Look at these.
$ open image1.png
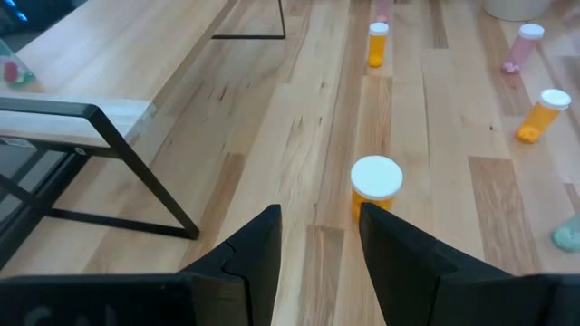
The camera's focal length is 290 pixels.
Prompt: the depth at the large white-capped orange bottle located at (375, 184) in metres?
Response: 0.256 meters

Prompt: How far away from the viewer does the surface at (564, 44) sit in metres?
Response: 0.452 meters

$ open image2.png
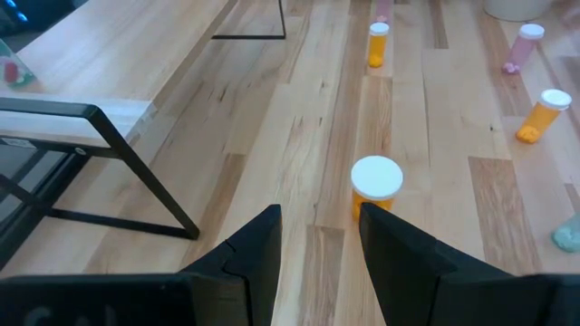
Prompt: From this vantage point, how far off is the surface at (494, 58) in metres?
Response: 0.452 meters

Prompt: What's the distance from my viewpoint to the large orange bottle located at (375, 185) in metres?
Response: 0.255 meters

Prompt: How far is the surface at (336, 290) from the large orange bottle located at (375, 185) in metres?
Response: 0.104 meters

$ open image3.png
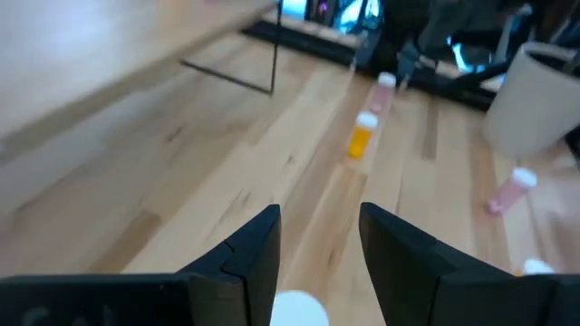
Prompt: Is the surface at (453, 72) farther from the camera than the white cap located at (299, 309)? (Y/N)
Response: Y

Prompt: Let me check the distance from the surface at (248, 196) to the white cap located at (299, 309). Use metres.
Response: 0.167 meters

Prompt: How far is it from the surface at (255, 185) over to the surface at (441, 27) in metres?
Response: 0.457 meters

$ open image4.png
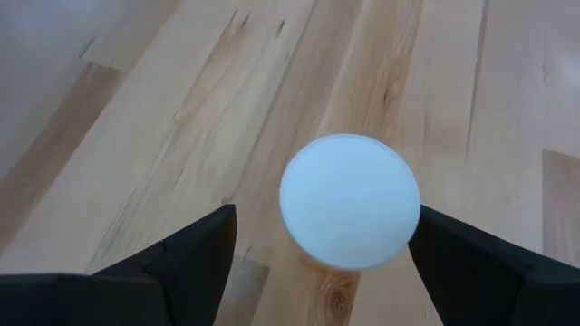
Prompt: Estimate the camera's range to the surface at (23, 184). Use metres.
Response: 0.163 meters

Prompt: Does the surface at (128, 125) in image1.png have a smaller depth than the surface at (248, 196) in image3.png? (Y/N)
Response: Y

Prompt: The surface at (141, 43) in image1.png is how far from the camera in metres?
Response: 0.286 meters

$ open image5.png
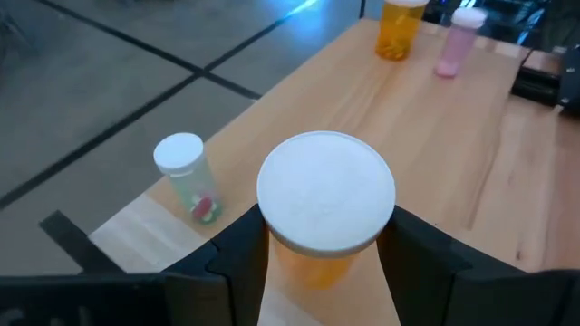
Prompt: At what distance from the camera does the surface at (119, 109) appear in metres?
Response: 1.753 meters

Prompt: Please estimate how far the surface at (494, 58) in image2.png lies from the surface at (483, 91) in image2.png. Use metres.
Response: 0.087 meters

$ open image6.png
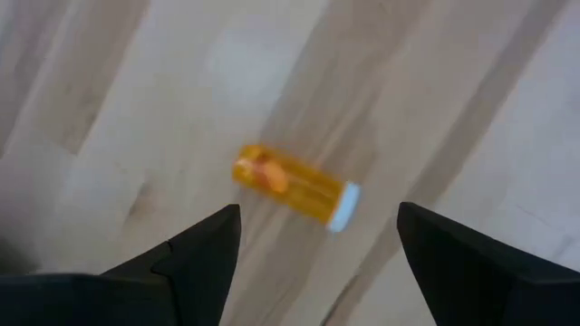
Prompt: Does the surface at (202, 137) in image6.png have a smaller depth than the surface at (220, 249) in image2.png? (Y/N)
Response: N

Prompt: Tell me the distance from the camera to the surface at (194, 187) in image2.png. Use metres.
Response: 0.356 meters

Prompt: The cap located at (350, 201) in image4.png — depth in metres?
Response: 0.091 meters

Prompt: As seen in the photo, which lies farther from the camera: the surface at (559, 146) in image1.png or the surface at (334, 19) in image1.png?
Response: the surface at (334, 19) in image1.png

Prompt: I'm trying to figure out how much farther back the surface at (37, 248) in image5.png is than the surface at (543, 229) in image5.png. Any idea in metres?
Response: 0.812 meters

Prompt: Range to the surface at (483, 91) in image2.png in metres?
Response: 0.409 meters

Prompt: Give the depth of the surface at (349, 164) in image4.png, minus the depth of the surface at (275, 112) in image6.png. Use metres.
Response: -0.067 meters

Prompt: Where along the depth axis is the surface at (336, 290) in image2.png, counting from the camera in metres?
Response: 0.269 meters

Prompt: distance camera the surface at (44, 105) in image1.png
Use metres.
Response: 0.188 meters

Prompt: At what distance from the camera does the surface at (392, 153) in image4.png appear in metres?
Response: 0.099 meters

